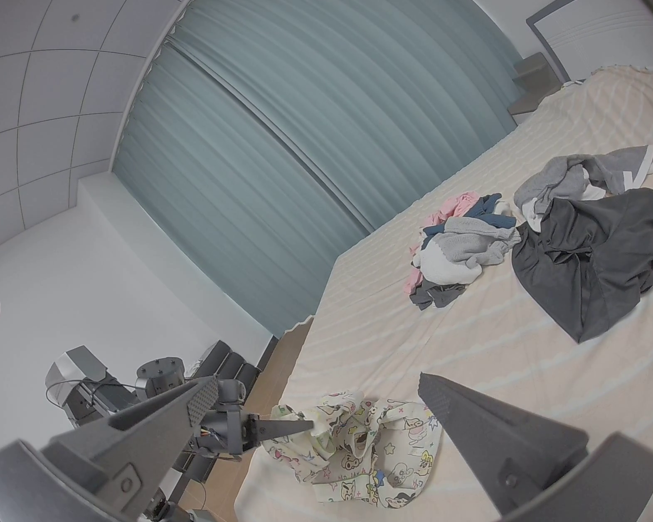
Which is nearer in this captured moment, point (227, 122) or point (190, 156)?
point (227, 122)

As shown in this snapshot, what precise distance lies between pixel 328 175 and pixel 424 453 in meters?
1.55

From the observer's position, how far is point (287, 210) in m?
1.69

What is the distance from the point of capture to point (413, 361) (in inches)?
17.01

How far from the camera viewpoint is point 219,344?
74.84 inches

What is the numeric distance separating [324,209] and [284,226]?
0.38m

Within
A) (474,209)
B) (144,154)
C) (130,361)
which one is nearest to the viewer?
(474,209)

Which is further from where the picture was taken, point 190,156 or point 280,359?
point 280,359

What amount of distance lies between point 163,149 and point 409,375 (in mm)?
2414

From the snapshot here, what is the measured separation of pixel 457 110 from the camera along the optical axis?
1128mm

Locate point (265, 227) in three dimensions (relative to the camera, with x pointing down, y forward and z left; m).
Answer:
(-0.289, 1.796, 0.523)

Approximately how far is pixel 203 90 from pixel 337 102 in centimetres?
108.5

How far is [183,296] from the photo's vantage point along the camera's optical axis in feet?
6.05

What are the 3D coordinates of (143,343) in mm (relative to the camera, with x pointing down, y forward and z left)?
(700, 1401, 1576)

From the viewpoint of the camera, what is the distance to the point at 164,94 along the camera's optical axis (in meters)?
1.30

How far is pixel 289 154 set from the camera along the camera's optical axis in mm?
1469

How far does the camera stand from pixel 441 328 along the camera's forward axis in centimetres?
44.6

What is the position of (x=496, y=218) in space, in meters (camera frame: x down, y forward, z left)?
(-0.112, 0.463, -0.431)

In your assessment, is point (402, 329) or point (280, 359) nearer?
point (402, 329)

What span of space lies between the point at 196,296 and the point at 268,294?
75.8cm

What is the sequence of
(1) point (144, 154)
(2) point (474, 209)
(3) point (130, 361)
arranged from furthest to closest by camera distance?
(1) point (144, 154) > (3) point (130, 361) > (2) point (474, 209)

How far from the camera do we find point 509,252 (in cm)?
43.7

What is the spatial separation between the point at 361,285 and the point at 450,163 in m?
1.11
